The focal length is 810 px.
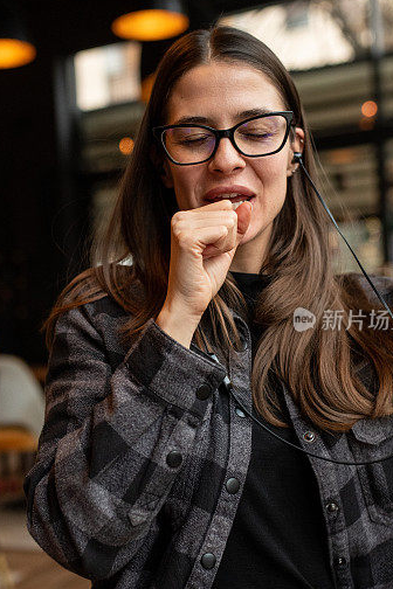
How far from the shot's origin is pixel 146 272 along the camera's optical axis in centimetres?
126

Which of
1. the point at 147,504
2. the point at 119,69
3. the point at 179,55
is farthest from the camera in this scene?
the point at 119,69

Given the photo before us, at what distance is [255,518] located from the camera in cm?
109

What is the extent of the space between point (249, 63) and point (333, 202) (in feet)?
0.92

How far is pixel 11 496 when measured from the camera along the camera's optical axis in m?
5.71

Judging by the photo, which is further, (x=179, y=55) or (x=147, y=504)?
(x=179, y=55)

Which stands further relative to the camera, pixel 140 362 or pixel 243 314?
pixel 243 314

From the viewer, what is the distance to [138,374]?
3.25 feet

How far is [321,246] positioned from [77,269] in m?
0.43

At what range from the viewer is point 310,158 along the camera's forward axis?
1267mm

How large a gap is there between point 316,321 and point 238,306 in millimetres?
118

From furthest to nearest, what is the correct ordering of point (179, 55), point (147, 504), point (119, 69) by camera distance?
point (119, 69) → point (179, 55) → point (147, 504)

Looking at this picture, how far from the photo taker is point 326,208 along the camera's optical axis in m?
1.28

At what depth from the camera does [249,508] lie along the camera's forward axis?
1.09 metres

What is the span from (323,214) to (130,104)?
6.73 metres

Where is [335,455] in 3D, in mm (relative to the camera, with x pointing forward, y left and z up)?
(1101, -187, -218)

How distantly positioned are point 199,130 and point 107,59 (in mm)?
7109

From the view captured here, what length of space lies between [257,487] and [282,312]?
0.25 metres

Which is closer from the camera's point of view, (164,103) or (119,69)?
(164,103)

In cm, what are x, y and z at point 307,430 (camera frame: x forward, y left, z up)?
(110, -15, -19)

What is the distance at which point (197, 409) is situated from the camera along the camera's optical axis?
98 cm

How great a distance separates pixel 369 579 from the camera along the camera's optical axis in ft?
3.58

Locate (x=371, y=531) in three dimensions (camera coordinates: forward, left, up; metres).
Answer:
(1.11, -0.24, -0.32)
